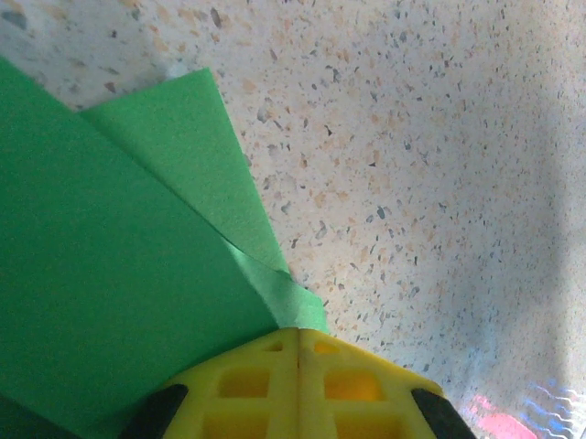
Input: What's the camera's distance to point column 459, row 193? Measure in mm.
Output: 150
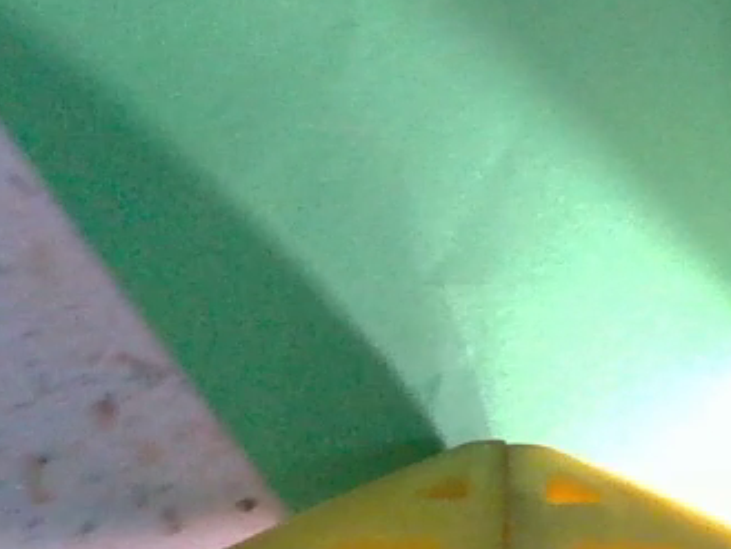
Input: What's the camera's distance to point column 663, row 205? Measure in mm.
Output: 93
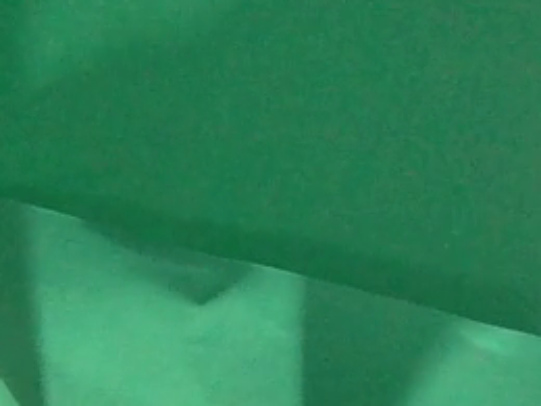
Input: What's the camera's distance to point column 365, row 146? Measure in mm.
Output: 133
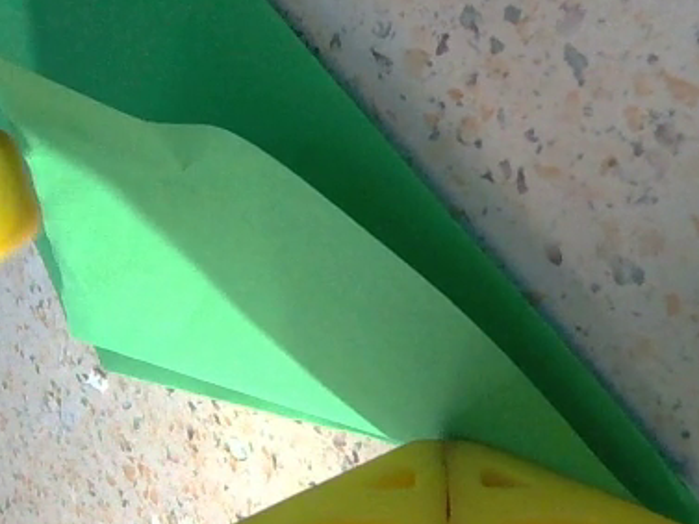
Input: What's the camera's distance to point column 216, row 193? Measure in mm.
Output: 124
